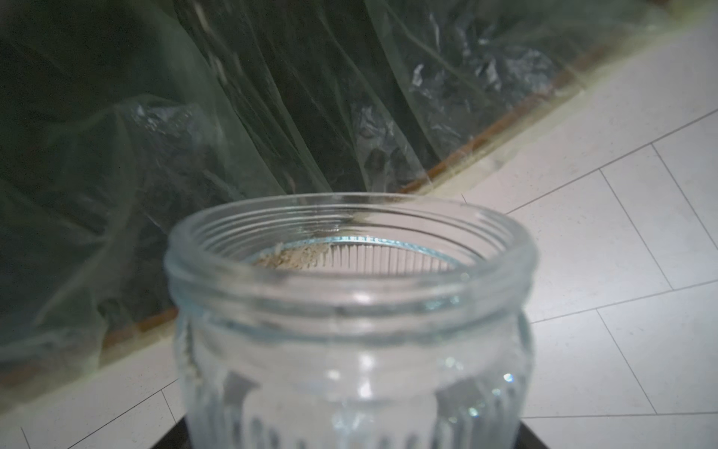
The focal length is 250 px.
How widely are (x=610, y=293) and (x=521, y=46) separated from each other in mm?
324

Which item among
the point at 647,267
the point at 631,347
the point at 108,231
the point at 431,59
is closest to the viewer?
the point at 108,231

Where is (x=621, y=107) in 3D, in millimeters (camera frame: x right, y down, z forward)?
(266, -118, 245)

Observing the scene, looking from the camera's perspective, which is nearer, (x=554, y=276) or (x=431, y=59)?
(x=431, y=59)

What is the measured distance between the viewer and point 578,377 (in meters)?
0.319

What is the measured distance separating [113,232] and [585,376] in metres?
0.471

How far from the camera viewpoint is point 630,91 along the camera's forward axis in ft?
0.786

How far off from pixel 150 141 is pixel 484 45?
5.45 inches

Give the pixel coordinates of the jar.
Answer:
(349, 310)

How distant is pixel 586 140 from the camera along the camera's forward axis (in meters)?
0.265

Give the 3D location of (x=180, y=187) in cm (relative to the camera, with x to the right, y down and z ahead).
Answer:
(-7.5, -2.1, 11.3)

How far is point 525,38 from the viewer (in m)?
0.094

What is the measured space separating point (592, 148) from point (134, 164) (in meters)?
0.383

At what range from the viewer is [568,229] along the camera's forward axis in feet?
0.955

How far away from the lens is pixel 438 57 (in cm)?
10.5

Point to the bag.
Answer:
(116, 117)

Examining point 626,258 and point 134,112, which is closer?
point 134,112

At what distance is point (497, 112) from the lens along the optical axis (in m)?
0.110

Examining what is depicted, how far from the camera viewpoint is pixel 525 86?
102 millimetres
